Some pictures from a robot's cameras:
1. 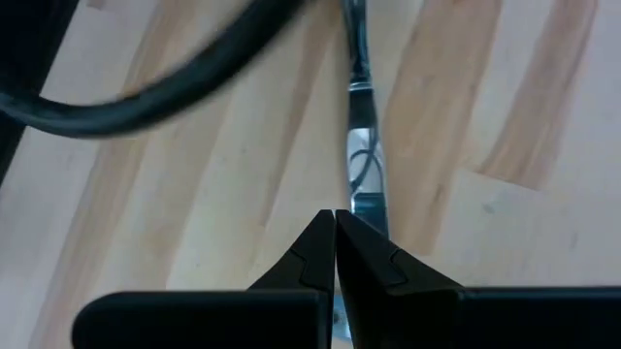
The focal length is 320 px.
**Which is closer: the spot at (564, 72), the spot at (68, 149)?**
the spot at (564, 72)

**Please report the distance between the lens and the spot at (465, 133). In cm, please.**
16.4 centimeters

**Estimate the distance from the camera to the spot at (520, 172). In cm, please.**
15.6 centimeters

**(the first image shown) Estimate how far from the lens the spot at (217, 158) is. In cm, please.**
18.9 centimeters

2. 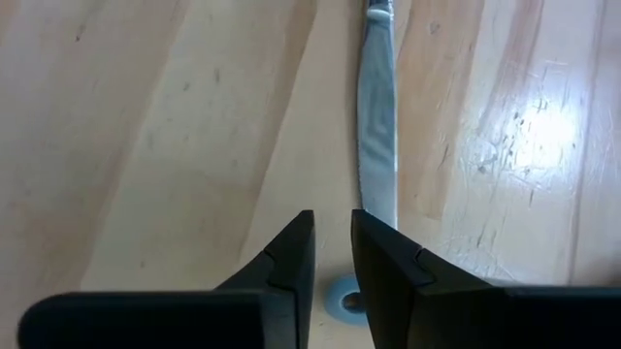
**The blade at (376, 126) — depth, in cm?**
13.9 centimeters

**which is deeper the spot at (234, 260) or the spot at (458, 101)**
the spot at (458, 101)

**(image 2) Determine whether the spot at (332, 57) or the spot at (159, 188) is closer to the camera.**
the spot at (159, 188)

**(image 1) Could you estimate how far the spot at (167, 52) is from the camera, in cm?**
20.7 centimeters

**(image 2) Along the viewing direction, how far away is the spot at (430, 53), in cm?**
15.5 centimeters

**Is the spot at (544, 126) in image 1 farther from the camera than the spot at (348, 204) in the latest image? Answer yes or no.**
yes

